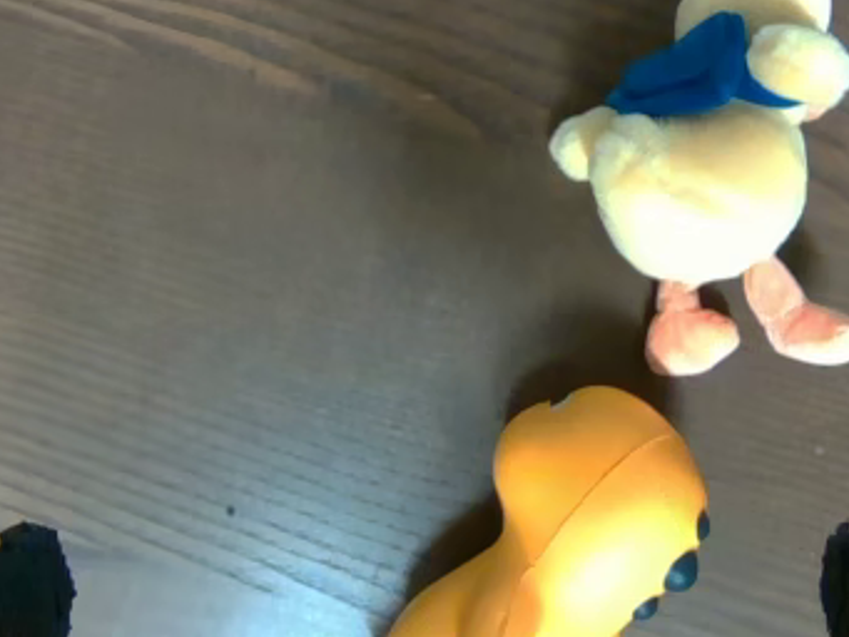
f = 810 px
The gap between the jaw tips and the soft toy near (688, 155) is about 7.0 inches.
